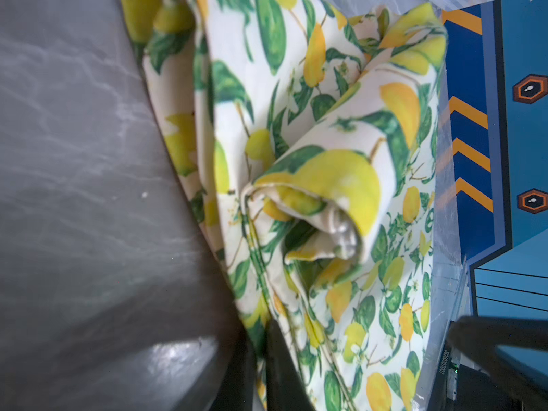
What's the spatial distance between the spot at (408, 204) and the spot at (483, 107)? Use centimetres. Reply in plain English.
Measured in 3D, the distance from the spot at (408, 204) to the spot at (483, 107) is 49.6 centimetres.
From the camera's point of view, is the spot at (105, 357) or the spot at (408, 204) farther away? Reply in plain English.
Of the pair the spot at (408, 204) and the spot at (105, 357), the one farther out is the spot at (408, 204).
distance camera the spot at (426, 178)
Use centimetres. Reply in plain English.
The spot at (426, 178) sits 16.4 centimetres from the camera.
